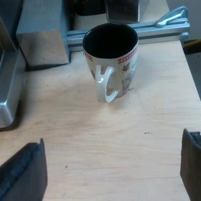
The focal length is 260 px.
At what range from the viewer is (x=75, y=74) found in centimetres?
49.2

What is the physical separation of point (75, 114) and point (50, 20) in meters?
0.175

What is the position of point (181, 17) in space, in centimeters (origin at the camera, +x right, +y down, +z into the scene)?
(15.9, -16.4, 50.7)

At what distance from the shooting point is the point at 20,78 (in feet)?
1.502

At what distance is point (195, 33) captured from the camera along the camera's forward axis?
142.4 centimetres

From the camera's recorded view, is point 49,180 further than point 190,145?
Yes

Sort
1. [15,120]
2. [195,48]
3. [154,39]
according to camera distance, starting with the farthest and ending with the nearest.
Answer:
[195,48] → [154,39] → [15,120]

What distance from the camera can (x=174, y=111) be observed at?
40.9 cm

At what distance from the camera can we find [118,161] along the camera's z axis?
364mm

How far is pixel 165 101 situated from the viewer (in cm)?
42.5

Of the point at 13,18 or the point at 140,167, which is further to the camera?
the point at 13,18

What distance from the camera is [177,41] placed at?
1.697 feet

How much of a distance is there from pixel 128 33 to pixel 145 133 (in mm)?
155

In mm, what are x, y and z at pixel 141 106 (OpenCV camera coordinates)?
(69, 11, 423)

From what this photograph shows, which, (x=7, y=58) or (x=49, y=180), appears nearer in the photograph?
(x=49, y=180)

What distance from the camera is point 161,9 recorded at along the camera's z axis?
0.585 m

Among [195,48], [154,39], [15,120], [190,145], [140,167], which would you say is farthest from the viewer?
[195,48]

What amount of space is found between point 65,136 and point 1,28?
20.7 cm

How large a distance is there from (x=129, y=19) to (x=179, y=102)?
24.1cm

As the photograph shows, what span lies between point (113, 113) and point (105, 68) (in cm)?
8.7

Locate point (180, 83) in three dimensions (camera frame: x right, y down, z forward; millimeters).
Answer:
(141, -30, 446)

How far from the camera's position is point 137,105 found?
0.427 m

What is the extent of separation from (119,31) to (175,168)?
220 mm
